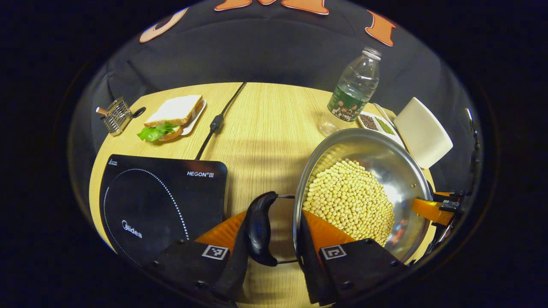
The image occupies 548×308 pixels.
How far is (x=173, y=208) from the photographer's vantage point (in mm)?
116

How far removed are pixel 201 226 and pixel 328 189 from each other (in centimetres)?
17.6

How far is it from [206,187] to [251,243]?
8.7cm

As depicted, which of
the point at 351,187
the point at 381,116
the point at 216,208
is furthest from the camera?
the point at 381,116

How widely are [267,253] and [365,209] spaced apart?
0.169 meters

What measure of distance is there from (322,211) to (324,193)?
0.099 feet

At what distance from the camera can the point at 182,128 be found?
21.9 cm

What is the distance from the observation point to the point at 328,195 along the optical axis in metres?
0.181

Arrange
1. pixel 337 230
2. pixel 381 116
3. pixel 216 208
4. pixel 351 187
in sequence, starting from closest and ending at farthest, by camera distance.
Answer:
pixel 337 230, pixel 216 208, pixel 351 187, pixel 381 116

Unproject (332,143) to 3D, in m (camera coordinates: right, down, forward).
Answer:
(0.074, -0.018, 0.161)

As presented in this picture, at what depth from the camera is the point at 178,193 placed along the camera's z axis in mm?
128

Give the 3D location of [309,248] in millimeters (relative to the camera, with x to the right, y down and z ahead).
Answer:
(25, 74, 73)

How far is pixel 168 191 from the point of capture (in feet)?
0.416

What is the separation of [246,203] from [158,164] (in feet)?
0.477

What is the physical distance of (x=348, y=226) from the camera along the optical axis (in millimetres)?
154

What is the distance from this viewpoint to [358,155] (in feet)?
0.649

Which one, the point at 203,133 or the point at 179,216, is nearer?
the point at 179,216

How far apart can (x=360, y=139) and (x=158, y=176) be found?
0.975 feet

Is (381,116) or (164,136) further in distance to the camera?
(381,116)

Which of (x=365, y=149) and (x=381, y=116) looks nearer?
(x=365, y=149)

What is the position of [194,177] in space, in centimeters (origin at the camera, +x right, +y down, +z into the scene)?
(-9.5, 2.9, 14.4)

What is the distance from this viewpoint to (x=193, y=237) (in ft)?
0.336

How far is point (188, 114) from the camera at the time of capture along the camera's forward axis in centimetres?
21.3
